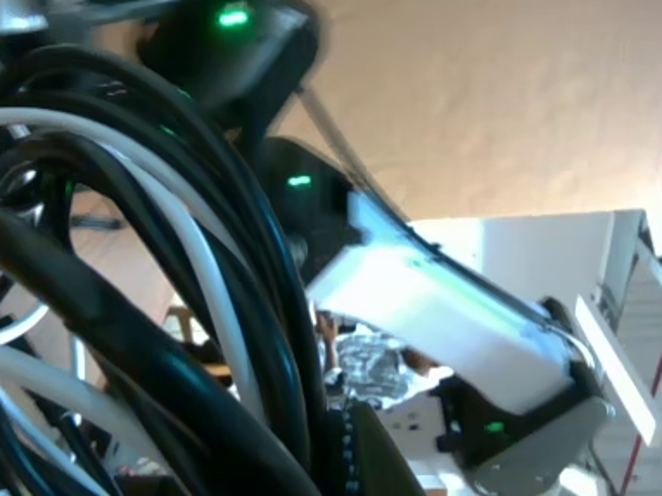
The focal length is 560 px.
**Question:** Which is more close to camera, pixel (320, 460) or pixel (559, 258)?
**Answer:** Pixel (320, 460).

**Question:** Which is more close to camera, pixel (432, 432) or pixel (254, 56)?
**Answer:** Pixel (254, 56).

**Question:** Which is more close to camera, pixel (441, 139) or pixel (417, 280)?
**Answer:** Pixel (417, 280).

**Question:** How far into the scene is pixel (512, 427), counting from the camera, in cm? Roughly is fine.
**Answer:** 38 cm.

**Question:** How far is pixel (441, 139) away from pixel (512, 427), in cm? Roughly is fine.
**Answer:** 59 cm.

